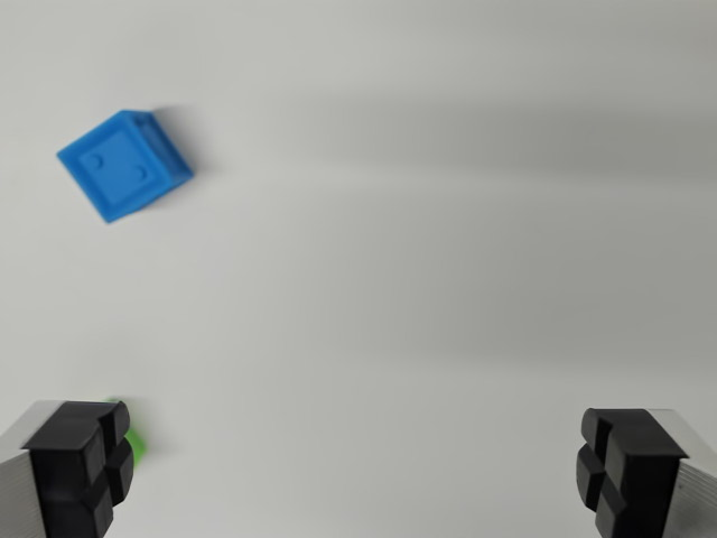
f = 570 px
Input: Tell me how wide the blue cube is. In cm, please. A rough figure will do.
Output: The physical width of the blue cube comes out to 7 centimetres.
Input: The white tabletop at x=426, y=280 — depth in cm? A rough figure will do.
Output: Relative to the camera, the white tabletop sits at a depth of 44 centimetres.
Input: How far back from the lens is the blue cube in cm? A rough figure will do.
Output: The z-distance from the camera to the blue cube is 37 centimetres.
